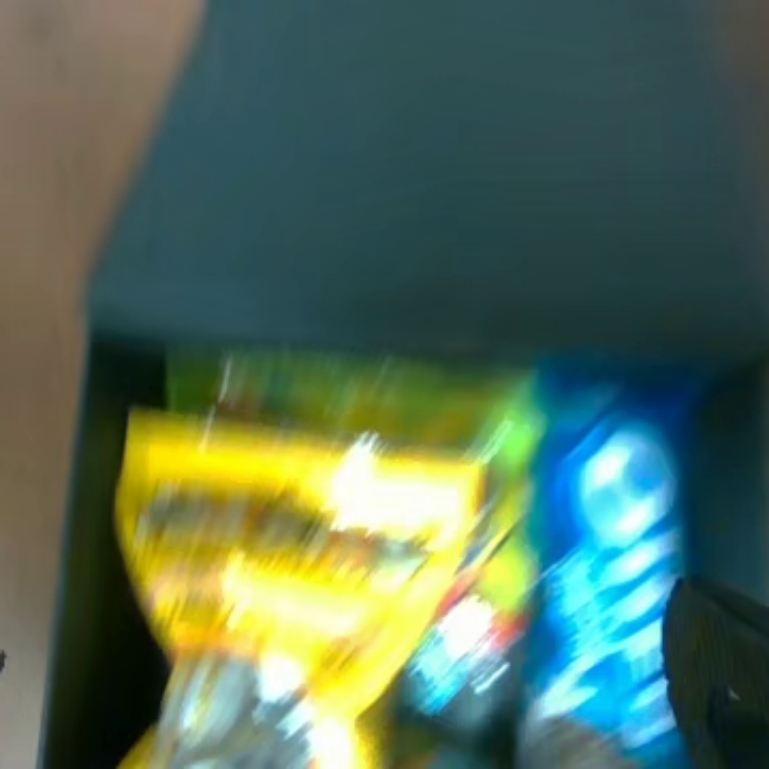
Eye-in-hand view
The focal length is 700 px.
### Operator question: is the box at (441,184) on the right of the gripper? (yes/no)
Yes.

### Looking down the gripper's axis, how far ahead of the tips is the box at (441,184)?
0.146 m.

